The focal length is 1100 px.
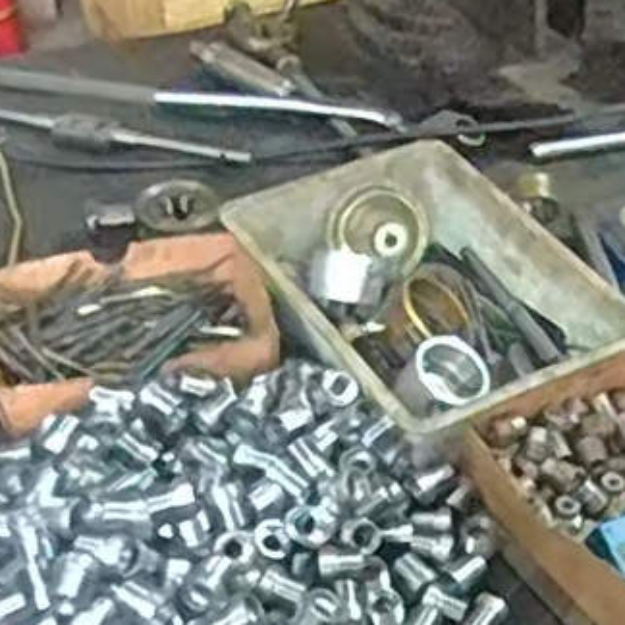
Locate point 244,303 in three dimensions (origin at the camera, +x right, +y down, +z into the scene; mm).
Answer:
(-45, -5, 752)

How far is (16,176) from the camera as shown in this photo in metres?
0.89

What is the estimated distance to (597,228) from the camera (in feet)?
2.66

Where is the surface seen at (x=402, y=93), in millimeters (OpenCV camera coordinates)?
(84, -199, 1036)

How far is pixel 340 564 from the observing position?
1.822 feet

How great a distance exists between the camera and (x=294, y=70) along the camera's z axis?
3.325 ft

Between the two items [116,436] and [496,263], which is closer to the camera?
[116,436]

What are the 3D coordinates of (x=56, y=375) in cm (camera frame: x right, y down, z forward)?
(-15.2, 3.9, 68.5)

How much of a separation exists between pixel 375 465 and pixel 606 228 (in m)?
0.31

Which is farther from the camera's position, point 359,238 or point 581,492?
point 359,238

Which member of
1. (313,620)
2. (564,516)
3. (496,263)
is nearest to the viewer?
(313,620)

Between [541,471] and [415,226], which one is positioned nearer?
[541,471]

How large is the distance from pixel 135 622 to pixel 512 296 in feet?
1.11

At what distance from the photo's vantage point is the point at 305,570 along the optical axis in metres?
0.56

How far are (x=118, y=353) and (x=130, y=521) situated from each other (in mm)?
186

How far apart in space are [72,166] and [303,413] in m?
0.39

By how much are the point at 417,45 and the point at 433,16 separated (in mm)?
29

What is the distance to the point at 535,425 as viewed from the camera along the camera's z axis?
24.25 inches

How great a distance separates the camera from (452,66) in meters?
1.03

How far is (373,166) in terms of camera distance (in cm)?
78.1

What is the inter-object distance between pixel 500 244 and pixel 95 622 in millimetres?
379

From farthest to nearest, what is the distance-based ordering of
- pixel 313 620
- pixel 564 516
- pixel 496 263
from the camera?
pixel 496 263 → pixel 564 516 → pixel 313 620

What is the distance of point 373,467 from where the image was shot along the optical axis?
60.7 centimetres
